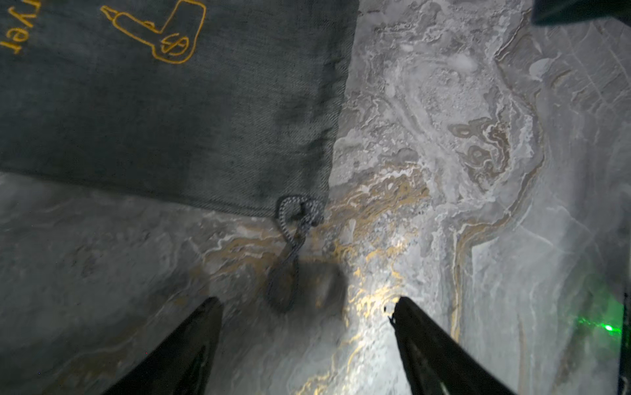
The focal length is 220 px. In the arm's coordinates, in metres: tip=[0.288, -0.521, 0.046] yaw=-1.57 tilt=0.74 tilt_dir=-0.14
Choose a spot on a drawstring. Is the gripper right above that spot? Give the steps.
Drawstring: pixel (283, 273)
Where the gripper would land: (304, 297)
Error right in the picture ≈ -0.012 m
Error up in the picture ≈ 0.013 m
Picture right, in the arm's axes = (cos(yaw), sin(yaw)) = (cos(-1.57), sin(-1.57)) = (0.001, -1.000)
Picture up, in the arm's axes = (-sin(yaw), cos(yaw)) = (1.000, 0.001)
Move = error right × picture right + error up × picture up = -0.012 × (0.001, -1.000) + 0.013 × (1.000, 0.001) = (0.013, 0.012) m
New position = tip + move = (0.288, -0.521) + (0.013, 0.012) = (0.301, -0.509) m
Distance to move = √(0.013² + 0.012²) = 0.018 m
Lined up (within 0.02 m)? 0.018 < 0.02, so yes
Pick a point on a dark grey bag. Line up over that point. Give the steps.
Dark grey bag: pixel (180, 100)
Where the gripper would land: (304, 297)
Error right in the picture ≈ -0.078 m
Error up in the picture ≈ 0.108 m
Picture right, in the arm's axes = (cos(yaw), sin(yaw)) = (cos(-1.57), sin(-1.57)) = (0.001, -1.000)
Picture up, in the arm's axes = (-sin(yaw), cos(yaw)) = (1.000, 0.001)
Move = error right × picture right + error up × picture up = -0.078 × (0.001, -1.000) + 0.108 × (1.000, 0.001) = (0.108, 0.078) m
New position = tip + move = (0.288, -0.521) + (0.108, 0.078) = (0.396, -0.443) m
Distance to move = √(0.108² + 0.078²) = 0.133 m
Lined up before the move (within 0.02 m)? 0.133 ≥ 0.02, so no
